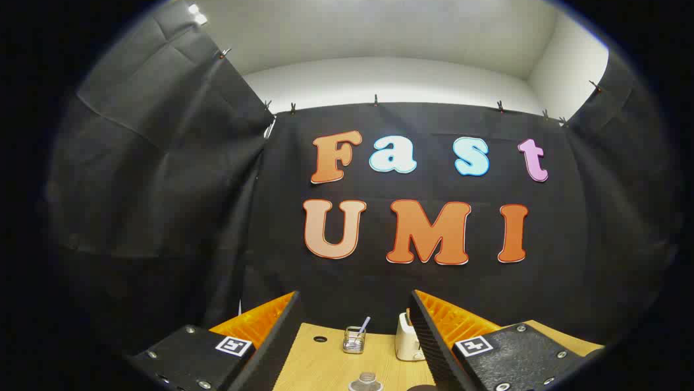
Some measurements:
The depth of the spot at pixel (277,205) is 100 centimeters.
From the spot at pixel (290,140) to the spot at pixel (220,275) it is 87 centimeters.
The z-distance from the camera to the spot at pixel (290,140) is 115 centimeters.
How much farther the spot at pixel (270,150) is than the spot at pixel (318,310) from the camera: 33 centimeters.
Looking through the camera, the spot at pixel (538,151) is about 82 centimeters away.
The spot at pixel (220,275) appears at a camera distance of 76 centimeters.
